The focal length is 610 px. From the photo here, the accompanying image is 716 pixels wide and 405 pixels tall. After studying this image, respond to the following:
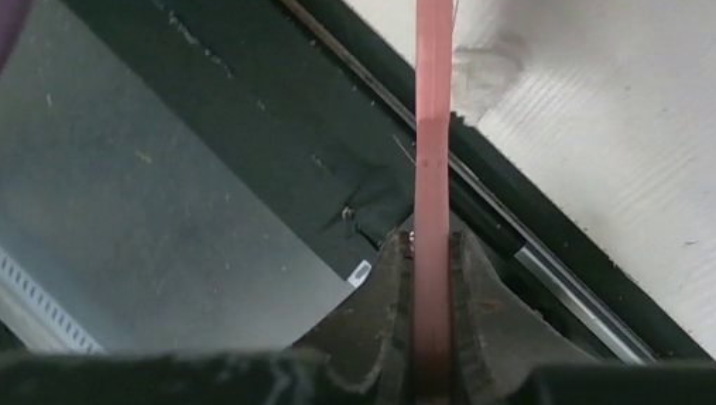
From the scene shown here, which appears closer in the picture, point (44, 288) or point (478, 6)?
point (478, 6)

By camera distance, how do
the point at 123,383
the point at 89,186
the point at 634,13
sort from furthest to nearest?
the point at 89,186 > the point at 634,13 > the point at 123,383

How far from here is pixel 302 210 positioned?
1.459 feet

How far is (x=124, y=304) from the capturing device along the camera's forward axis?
622 millimetres

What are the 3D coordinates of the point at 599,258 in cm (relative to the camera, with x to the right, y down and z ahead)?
(14.1, 3.3, 34.3)

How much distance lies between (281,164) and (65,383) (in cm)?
40.2

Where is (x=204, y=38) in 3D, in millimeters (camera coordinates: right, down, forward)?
(-102, -111, 423)

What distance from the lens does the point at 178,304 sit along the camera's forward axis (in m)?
0.575

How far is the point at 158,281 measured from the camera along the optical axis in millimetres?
577

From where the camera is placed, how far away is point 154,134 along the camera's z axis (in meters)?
0.490

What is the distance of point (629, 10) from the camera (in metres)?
0.274

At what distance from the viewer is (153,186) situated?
52.0 cm

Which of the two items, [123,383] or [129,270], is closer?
[123,383]

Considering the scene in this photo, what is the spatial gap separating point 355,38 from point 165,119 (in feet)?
0.593

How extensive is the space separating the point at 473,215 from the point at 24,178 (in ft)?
1.476

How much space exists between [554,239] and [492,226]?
0.039 metres

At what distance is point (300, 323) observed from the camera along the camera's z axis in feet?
1.649

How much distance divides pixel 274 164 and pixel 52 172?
0.259 metres

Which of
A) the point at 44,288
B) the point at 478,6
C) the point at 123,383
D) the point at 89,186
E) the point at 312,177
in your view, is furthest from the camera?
the point at 44,288

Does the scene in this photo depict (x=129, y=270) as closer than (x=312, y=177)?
No

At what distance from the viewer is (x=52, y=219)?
2.034 feet

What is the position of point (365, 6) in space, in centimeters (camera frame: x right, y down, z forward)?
(0.5, -11.2, 34.6)

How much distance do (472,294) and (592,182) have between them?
0.802 ft
